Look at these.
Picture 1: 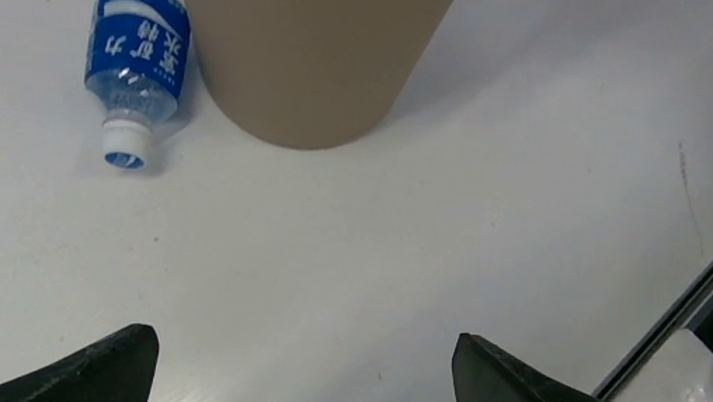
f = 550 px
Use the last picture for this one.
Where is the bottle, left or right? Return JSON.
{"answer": "left"}
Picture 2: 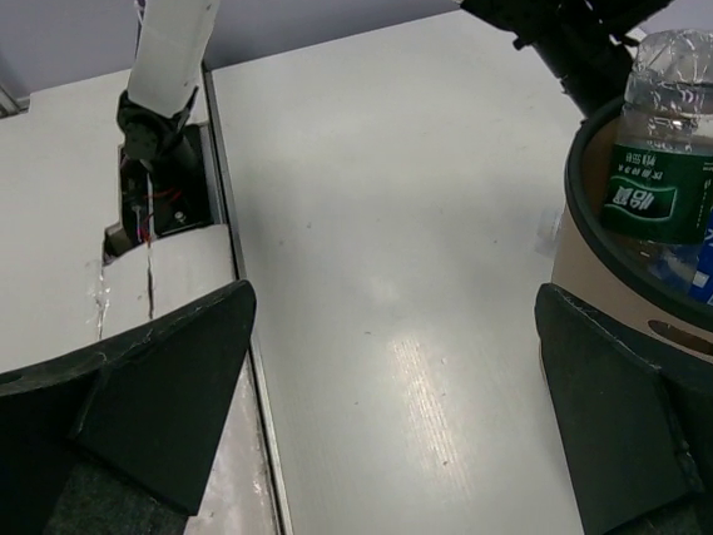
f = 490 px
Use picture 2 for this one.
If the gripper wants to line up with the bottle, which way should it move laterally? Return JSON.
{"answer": "right"}
